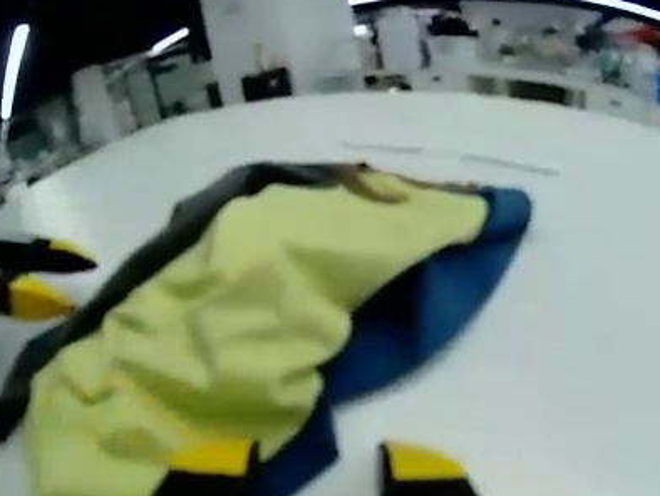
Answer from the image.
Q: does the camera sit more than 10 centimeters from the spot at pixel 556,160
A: Yes.
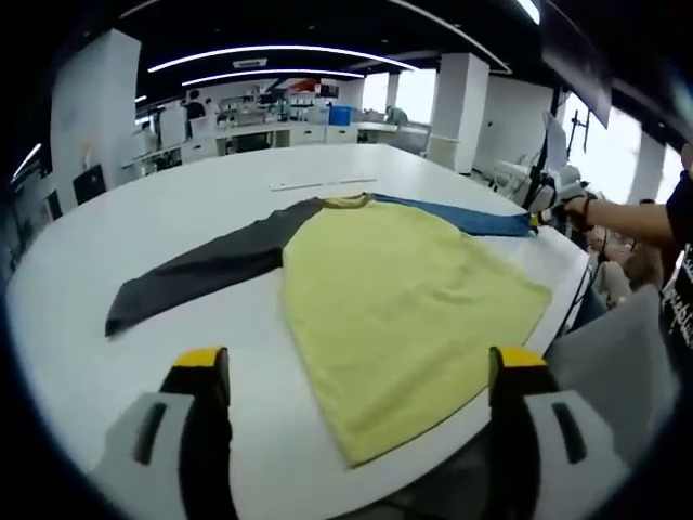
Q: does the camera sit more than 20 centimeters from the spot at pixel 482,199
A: Yes.
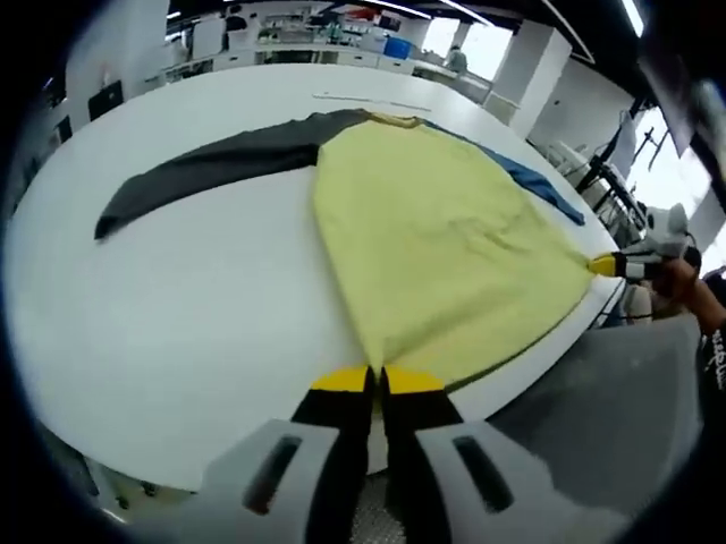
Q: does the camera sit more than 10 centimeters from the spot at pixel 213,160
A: Yes.
